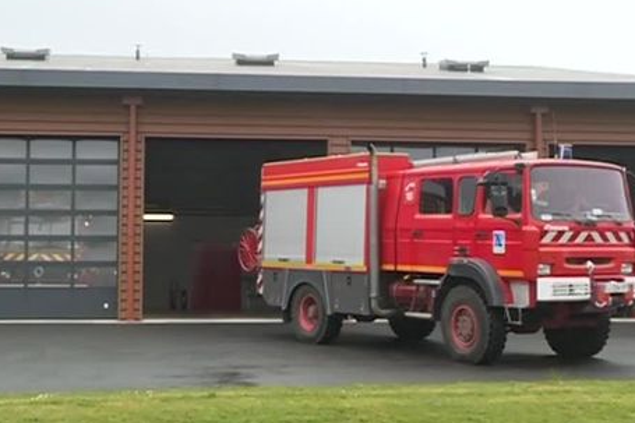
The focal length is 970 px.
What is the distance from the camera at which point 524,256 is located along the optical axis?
38.3 feet

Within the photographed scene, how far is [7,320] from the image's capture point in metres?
18.2

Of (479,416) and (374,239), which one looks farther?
(374,239)

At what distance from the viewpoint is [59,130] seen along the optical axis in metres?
18.3

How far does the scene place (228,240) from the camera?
83.5 feet

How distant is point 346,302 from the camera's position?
14.0 m

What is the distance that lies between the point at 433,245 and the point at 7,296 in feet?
30.2

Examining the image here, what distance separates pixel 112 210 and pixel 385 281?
276 inches

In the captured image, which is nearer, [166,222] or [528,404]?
[528,404]

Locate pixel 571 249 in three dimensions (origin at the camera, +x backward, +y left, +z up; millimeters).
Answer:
(-11724, -3046, -451)

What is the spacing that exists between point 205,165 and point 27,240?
6.96 metres

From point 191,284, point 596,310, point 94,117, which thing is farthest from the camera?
point 191,284

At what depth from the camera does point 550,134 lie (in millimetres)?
19324

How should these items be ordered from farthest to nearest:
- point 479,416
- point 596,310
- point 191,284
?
point 191,284
point 596,310
point 479,416

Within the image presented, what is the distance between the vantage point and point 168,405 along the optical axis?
7767 mm

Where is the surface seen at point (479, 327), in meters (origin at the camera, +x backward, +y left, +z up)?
(-11.96, -1.98, -1.42)

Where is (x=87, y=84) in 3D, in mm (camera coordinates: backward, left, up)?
(-17634, 4200, 2316)

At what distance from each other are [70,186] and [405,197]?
26.2 feet

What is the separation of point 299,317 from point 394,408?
7.35 meters

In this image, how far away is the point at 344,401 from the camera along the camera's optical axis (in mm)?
8006

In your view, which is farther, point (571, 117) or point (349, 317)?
point (571, 117)

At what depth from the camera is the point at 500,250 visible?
39.2ft

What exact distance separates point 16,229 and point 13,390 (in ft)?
31.2
